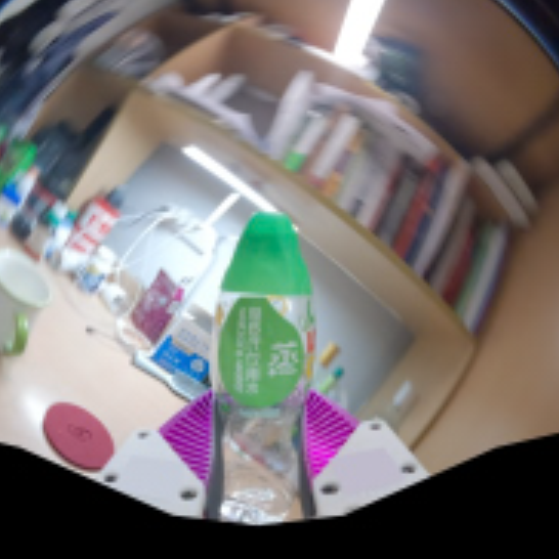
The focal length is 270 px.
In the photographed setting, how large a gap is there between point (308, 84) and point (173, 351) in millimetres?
673

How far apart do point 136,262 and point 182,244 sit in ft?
0.495

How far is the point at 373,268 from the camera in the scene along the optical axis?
0.540 metres

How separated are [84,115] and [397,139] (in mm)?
1007

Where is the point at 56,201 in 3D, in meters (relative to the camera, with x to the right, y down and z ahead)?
(-0.552, -0.201, 0.475)

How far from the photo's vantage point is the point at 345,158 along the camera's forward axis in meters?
0.500

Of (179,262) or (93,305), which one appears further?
(179,262)

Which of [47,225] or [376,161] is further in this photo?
[376,161]

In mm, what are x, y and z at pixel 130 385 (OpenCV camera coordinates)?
(-239, 174, 365)

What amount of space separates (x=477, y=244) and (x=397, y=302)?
26.7 centimetres

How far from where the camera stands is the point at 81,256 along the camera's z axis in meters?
0.518

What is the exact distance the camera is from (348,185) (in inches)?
19.80

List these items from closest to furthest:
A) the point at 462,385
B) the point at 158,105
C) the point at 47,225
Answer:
the point at 47,225 < the point at 462,385 < the point at 158,105

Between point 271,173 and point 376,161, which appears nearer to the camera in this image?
point 271,173

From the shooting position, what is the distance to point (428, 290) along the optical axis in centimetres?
44.8

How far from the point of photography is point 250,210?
80.0 centimetres

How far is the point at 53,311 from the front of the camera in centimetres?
33.3

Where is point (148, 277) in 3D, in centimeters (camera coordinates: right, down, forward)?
(-38.3, -0.5, 72.8)

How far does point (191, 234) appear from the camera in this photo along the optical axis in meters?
0.754

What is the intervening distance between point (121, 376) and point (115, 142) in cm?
56.7

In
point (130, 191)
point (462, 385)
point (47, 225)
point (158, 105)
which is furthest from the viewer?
point (130, 191)

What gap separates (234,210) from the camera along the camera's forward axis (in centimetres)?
79.5

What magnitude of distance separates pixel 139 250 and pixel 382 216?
658mm
